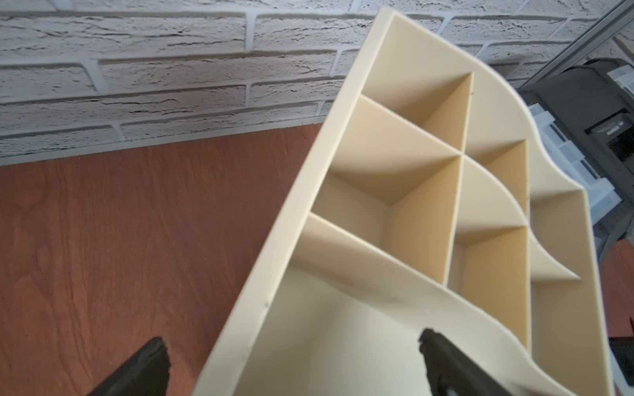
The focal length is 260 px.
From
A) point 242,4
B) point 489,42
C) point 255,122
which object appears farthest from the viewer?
point 489,42

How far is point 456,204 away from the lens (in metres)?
0.124

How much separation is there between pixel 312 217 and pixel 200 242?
0.936ft

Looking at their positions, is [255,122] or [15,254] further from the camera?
[255,122]

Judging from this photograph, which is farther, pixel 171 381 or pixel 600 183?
pixel 600 183

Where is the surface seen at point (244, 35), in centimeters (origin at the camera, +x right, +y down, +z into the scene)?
(-8.6, -17.9, 30.0)

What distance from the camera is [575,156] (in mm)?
316

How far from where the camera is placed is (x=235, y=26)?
0.288 metres

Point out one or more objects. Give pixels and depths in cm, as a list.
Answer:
- beige organizer (395, 147): 13.7 cm

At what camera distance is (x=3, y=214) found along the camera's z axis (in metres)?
0.282

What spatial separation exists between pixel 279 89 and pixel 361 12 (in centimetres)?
14.4

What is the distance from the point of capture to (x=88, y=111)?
30.2cm

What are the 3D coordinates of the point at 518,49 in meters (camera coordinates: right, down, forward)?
(0.400, -0.278, 0.554)

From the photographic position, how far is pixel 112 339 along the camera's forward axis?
0.270 meters

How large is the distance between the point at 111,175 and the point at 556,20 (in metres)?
0.788

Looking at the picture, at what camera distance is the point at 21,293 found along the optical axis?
0.857 feet

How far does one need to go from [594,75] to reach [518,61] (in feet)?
0.713

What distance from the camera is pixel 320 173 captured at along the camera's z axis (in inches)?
3.72
